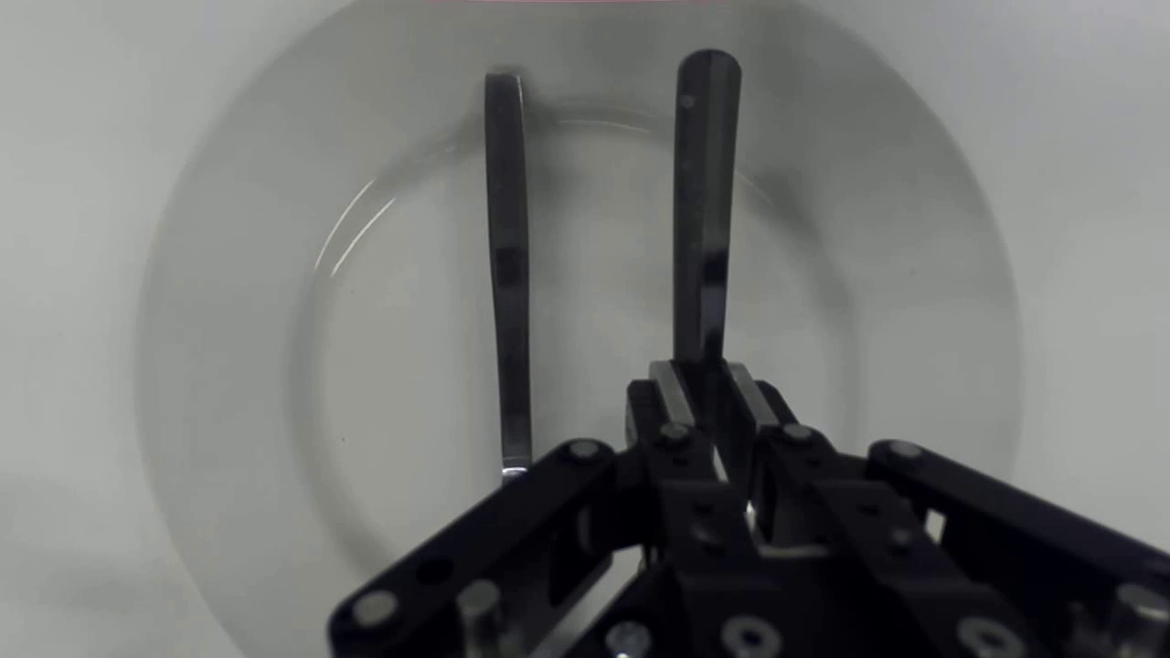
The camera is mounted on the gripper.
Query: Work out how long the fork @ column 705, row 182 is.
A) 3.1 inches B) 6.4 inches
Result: A
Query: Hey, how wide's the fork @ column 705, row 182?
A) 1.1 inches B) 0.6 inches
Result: B
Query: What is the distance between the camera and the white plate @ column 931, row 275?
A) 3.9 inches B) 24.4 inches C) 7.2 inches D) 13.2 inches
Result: C
